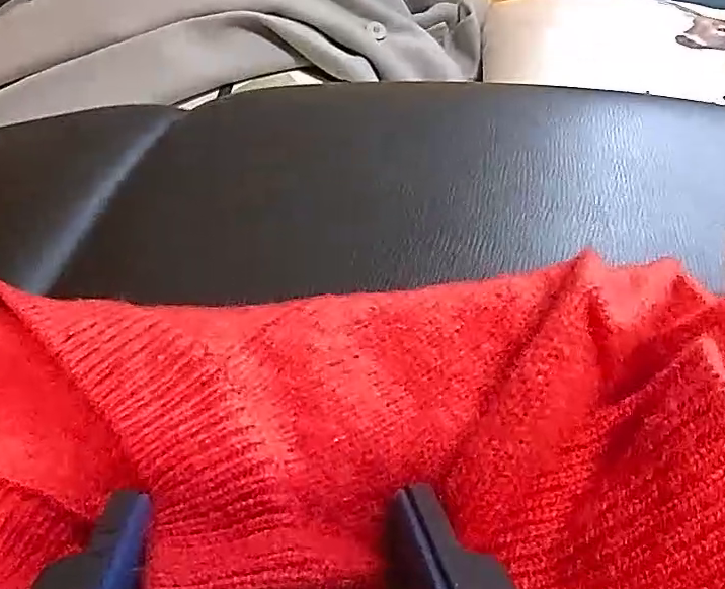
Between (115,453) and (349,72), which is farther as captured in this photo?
(349,72)

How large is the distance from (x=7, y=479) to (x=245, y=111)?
0.769 feet

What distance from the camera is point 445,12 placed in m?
0.643

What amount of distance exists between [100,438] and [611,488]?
0.102 metres

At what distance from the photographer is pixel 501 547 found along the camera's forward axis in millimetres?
104

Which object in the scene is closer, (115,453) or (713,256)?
(115,453)

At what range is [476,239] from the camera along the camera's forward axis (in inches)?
8.26

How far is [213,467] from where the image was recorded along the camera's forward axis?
0.362 feet

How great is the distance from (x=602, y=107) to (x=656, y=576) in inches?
9.14

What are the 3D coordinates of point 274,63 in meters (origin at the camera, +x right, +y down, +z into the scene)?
(-0.077, -0.219, 0.556)

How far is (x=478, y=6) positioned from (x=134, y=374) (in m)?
0.650

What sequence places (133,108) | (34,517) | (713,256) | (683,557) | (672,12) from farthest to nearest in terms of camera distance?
(672,12), (133,108), (713,256), (34,517), (683,557)

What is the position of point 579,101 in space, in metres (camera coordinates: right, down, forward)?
(0.105, -0.091, 0.274)

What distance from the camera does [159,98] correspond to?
0.536m

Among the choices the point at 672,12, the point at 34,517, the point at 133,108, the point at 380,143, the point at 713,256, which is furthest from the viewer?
the point at 672,12

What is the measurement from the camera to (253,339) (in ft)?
0.431

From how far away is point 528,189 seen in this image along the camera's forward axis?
22.8cm

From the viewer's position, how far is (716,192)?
0.216 m

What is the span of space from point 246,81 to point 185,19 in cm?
9.6

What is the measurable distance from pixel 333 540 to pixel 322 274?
11.1 centimetres

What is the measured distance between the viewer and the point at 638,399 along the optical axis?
10.7 cm

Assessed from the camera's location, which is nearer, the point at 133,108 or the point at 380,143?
the point at 380,143

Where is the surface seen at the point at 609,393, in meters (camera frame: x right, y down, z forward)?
(0.049, 0.018, 0.115)
